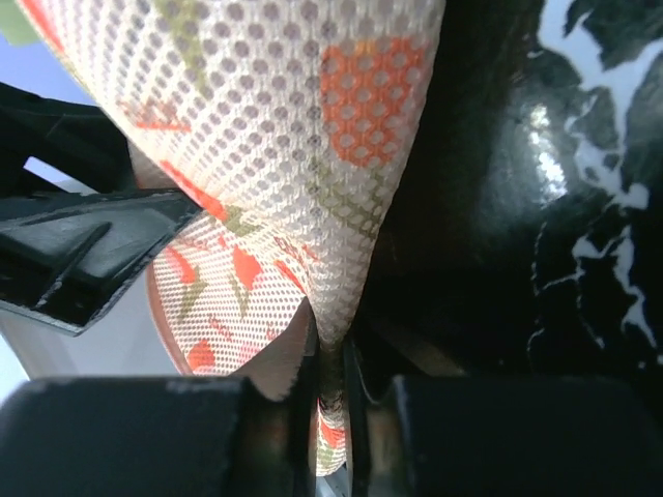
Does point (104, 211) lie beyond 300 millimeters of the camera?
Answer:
no
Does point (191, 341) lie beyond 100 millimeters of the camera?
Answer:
yes
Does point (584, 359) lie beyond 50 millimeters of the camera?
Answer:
yes
